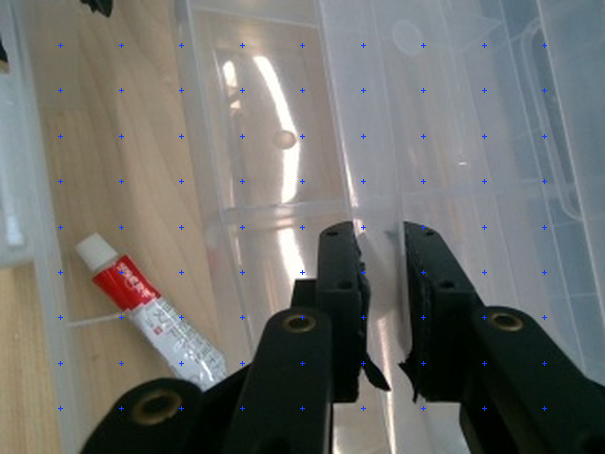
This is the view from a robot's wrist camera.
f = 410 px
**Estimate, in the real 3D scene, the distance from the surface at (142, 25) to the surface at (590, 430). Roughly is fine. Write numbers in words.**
thirty-one centimetres

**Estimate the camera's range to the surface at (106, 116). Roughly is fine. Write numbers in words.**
twenty-six centimetres

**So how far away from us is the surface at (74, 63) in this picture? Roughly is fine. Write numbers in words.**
twenty-five centimetres

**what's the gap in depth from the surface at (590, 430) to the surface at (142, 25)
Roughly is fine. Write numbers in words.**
twenty-three centimetres

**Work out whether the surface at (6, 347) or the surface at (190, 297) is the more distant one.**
the surface at (190, 297)

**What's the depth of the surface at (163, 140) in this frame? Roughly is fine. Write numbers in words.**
twenty-seven centimetres

